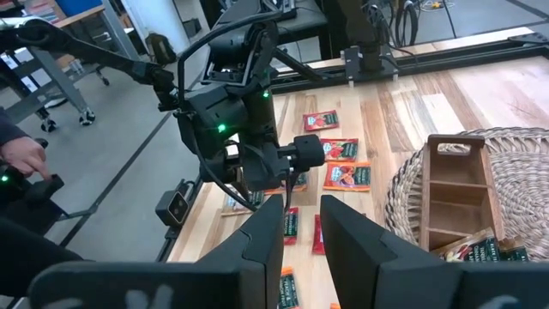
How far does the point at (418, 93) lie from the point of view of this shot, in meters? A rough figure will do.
0.62
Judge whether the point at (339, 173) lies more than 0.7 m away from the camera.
Nope.
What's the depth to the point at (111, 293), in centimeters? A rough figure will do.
4
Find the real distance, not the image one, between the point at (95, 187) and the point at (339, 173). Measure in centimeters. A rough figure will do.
231
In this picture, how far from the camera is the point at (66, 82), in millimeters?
3031
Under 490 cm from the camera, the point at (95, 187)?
Yep.
